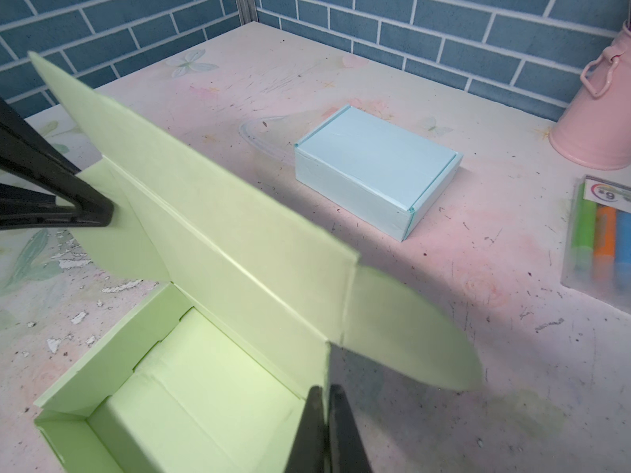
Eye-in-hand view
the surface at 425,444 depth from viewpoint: 17.7cm
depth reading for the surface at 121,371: 20.5cm
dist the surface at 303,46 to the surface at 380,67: 18.2cm
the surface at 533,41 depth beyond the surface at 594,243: 13.4cm
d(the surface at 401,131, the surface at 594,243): 21.2cm
